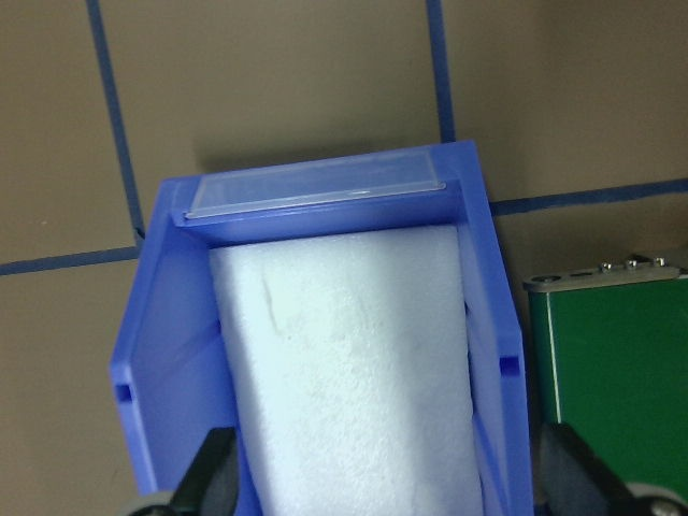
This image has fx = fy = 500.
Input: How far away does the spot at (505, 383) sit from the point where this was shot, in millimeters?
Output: Around 228 millimeters.
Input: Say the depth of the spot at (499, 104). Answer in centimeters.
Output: Around 33.9 centimeters.
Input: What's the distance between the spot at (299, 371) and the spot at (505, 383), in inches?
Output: Around 6.5 inches.
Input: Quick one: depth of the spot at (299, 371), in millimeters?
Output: Around 353 millimeters.
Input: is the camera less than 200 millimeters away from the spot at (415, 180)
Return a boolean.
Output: False
